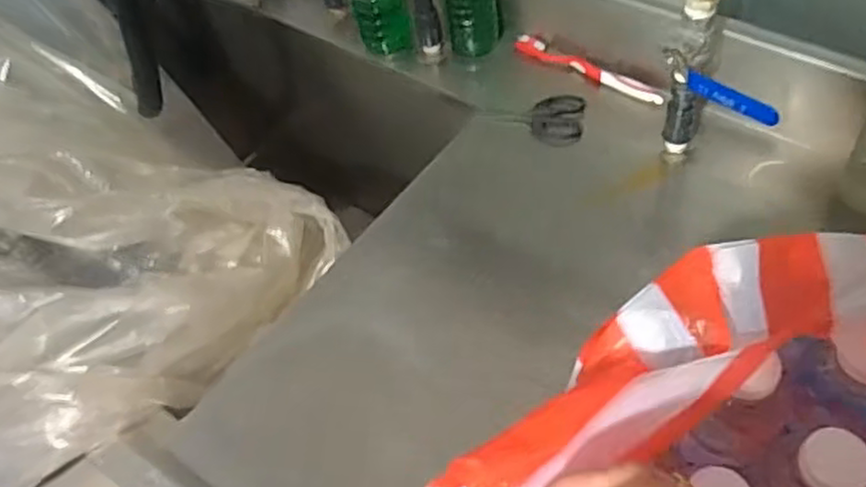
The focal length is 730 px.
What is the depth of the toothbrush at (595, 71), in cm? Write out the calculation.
Edge pixels: (515, 39), (665, 103)
Actual span parallel to the image plane: about 17.9 cm
Apparent span = sqrt((665 - 515)^2 + (103 - 39)^2) = 163 px
Depth = focal length * actual span / apparent span = 730 * 17.9 / 163 = 80.2 cm
